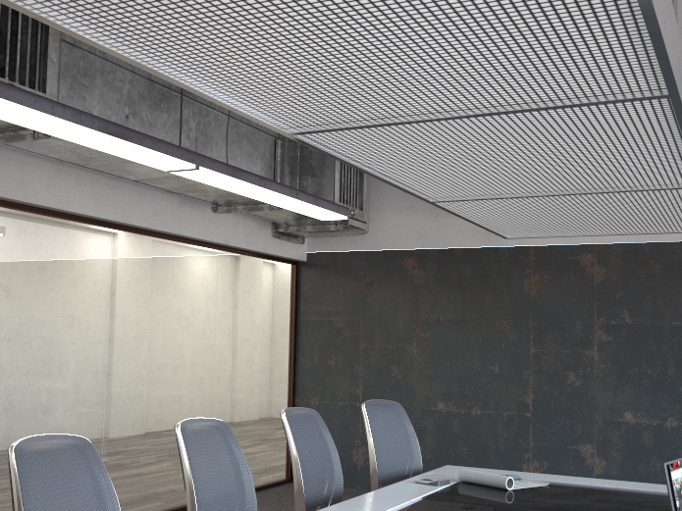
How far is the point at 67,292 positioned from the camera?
6.41 metres

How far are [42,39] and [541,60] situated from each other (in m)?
2.83

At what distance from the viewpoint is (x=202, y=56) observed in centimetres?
246

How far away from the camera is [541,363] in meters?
8.51

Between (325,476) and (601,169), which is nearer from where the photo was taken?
(601,169)

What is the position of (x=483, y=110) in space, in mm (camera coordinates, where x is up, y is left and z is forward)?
(484, -474, 2946)

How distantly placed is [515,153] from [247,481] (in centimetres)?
188

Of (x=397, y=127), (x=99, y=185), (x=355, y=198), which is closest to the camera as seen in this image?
(x=397, y=127)

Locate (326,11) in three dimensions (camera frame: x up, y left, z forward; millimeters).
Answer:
(590, 37, 2120)

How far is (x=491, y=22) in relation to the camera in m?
2.18

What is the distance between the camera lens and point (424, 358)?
9006mm

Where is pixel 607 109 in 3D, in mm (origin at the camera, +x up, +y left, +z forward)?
(484, -884, 2948)

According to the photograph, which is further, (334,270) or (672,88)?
(334,270)

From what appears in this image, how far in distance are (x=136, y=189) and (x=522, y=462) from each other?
4.51 metres

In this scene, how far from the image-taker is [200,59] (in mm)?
2484

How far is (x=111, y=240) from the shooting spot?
6887 millimetres

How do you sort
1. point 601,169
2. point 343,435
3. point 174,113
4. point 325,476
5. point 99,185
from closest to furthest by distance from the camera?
point 601,169 < point 325,476 < point 174,113 < point 99,185 < point 343,435

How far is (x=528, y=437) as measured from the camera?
27.8ft

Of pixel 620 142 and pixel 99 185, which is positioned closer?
pixel 620 142

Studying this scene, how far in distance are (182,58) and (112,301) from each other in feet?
15.4

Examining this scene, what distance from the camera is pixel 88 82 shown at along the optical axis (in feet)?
16.8

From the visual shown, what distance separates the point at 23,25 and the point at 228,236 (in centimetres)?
412

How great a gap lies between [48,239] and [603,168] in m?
4.06
